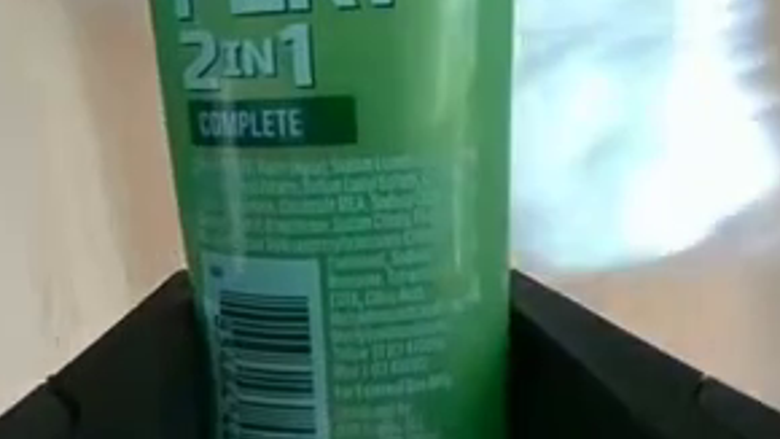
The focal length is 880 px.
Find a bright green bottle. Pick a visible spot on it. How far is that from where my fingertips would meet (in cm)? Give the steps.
Where the fingertips would meet: at (364, 322), depth ≈ 10.9 cm
Bright green bottle: at (340, 152), depth ≈ 8.1 cm
Forward = object depth − fingertip depth = 8.1 − 10.9 = -2.8 cm
Right of the fingertips ≈ -0.5 cm
Down from the fingertips ≈ -2.0 cm
Distance = √(forward² + right² + down²) = √((-2.8)² + (-0.5)² + (-2.0)²) = 3.5 cm
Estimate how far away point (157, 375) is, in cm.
7.7
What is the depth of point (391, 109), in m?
0.080
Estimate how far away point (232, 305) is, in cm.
8.6
